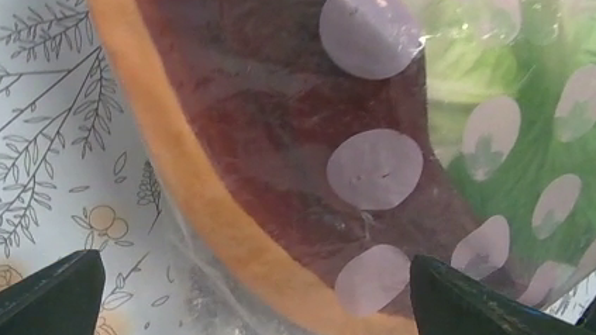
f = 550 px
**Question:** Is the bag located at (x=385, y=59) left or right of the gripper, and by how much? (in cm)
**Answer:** 3.2 cm to the right

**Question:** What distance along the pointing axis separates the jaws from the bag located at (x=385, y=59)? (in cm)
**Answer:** Around 3.0 cm

